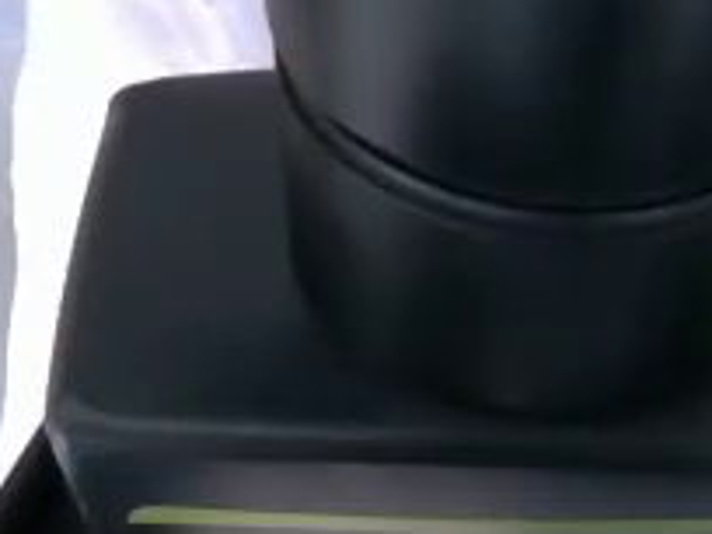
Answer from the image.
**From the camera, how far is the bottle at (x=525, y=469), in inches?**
~3.0 inches

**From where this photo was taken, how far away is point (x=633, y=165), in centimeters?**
~6.4 centimeters

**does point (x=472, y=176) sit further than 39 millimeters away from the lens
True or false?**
true

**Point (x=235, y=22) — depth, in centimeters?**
~32.6 centimeters

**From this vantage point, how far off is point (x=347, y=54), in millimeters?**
~65 millimeters

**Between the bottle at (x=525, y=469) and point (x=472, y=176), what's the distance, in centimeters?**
~2.2 centimeters

